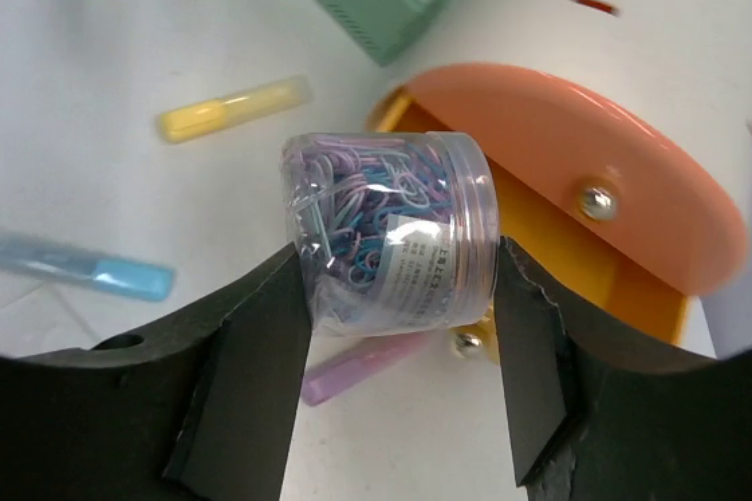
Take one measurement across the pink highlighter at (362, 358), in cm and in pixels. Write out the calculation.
Real span ~ 2.5 cm
Edge pixels: (355, 346), (371, 375)
Span in the image = sqrt((371 - 355)**2 + (375 - 346)**2) = 33 px
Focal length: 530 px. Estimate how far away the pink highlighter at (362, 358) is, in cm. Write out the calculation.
Depth = focal length * real span / span in the image = 530 * 2.5 / 33 = 40.2 cm
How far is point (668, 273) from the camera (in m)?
0.299
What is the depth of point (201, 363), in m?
0.073
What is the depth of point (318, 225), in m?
0.133
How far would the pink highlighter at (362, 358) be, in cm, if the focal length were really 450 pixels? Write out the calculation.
Depth = focal length * real span / span in the image = 450 * 2.5 / 33 = 34.1 cm
